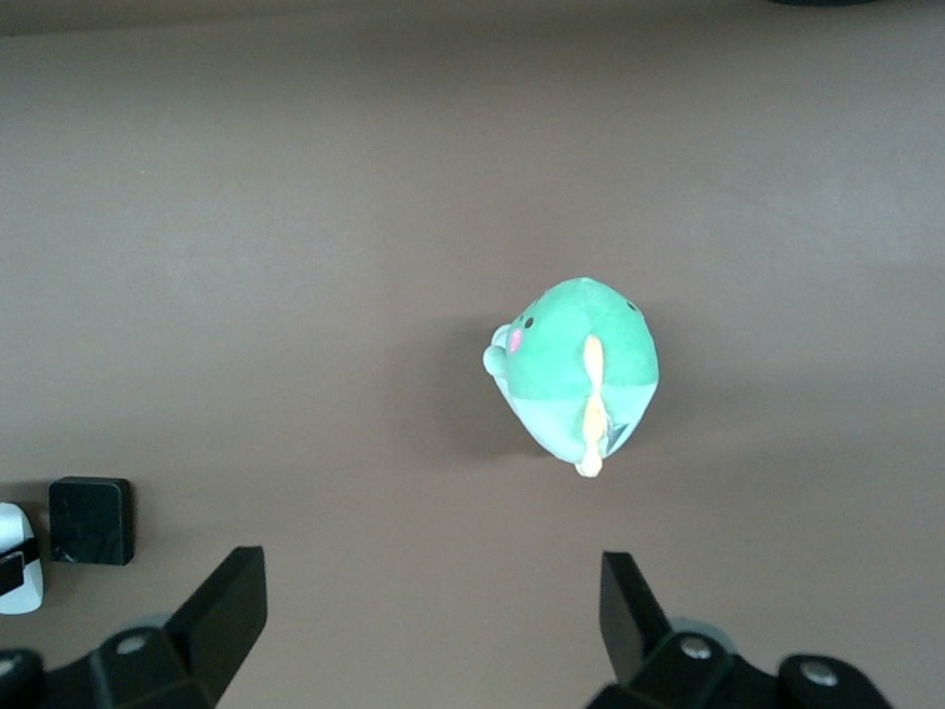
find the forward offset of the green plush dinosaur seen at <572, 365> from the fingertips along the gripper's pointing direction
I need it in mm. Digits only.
204

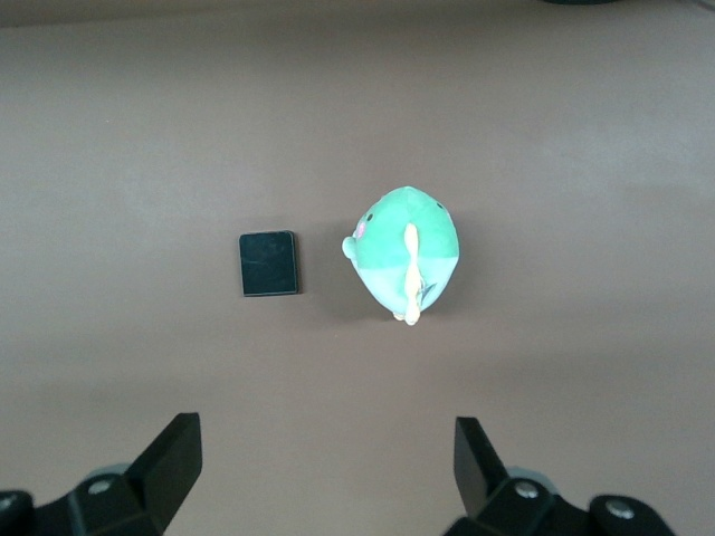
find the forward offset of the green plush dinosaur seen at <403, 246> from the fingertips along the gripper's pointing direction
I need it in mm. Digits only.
245

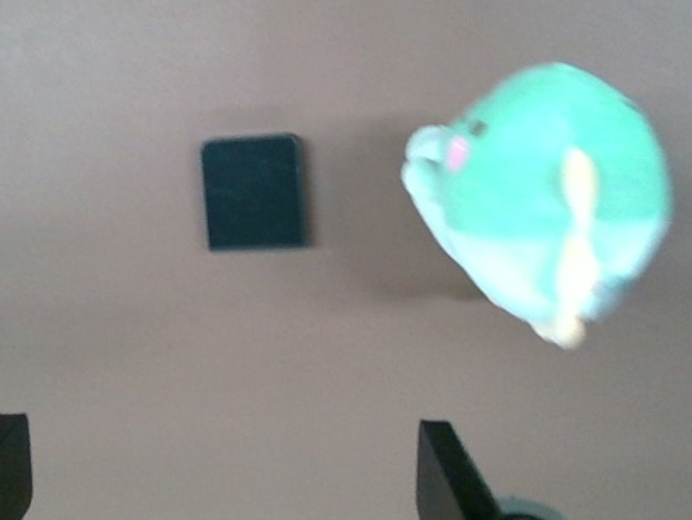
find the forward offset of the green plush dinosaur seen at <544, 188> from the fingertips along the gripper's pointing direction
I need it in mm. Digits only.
134

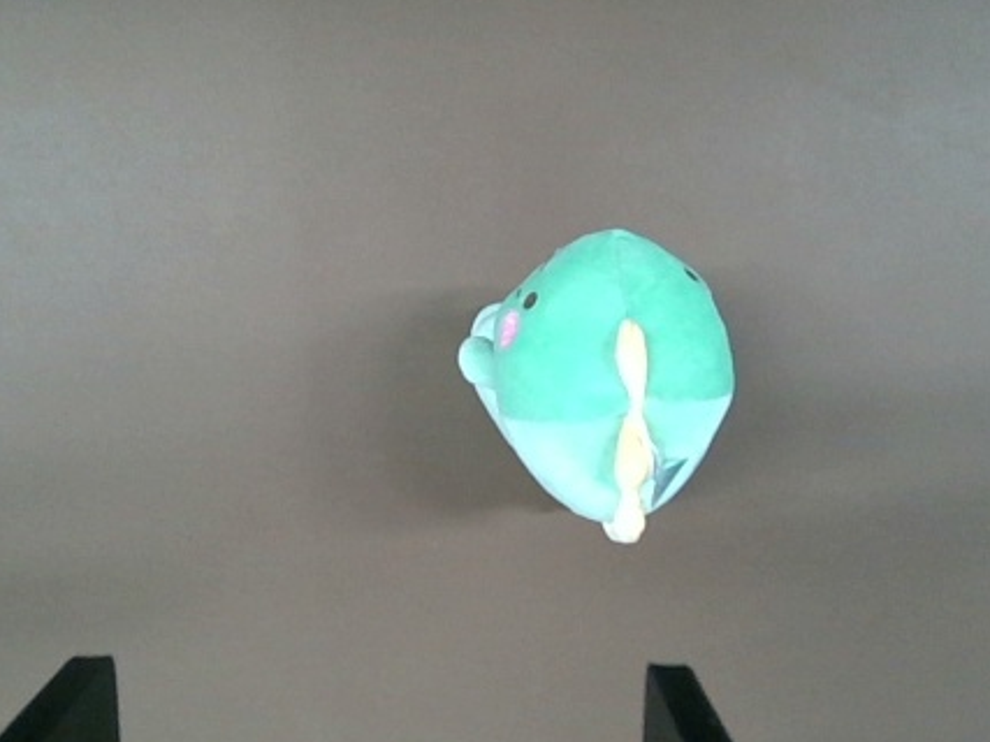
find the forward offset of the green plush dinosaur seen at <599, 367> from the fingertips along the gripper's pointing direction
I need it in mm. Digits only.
203

